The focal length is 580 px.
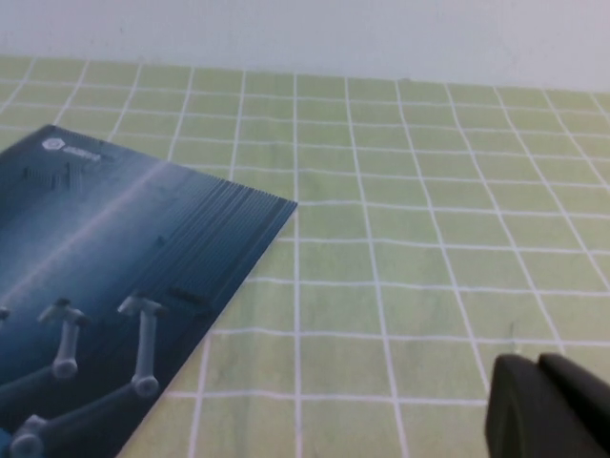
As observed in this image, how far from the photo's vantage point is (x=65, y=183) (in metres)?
0.40

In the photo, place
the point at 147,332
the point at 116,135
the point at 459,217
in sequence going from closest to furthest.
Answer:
the point at 147,332
the point at 459,217
the point at 116,135

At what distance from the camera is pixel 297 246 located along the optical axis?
36.8 cm

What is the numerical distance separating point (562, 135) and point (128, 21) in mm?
404

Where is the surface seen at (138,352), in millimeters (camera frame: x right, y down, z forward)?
(-83, 56, 292)

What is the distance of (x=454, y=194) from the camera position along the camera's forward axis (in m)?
0.43

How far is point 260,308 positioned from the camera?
0.32 meters

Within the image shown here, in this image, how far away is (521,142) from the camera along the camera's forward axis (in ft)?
1.63

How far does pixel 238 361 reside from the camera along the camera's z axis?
29.4 centimetres

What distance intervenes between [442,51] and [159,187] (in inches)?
12.40

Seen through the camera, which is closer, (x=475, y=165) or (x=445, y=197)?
(x=445, y=197)

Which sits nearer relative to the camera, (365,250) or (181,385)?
(181,385)

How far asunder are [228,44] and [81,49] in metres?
0.14

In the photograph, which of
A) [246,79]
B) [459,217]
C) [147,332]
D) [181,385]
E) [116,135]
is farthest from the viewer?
[246,79]

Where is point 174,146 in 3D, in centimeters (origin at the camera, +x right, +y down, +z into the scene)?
(-10.0, -7.4, 45.3)

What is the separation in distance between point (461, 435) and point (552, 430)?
0.655 ft

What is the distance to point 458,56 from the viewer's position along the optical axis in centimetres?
56.1

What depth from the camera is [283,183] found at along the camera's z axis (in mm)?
423

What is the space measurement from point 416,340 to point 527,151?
249 mm

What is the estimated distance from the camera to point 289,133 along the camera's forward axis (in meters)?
0.48

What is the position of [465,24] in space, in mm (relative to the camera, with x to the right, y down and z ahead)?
(150, -201, 540)

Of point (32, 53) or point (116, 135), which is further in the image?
point (32, 53)

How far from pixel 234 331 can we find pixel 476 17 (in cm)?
39.2
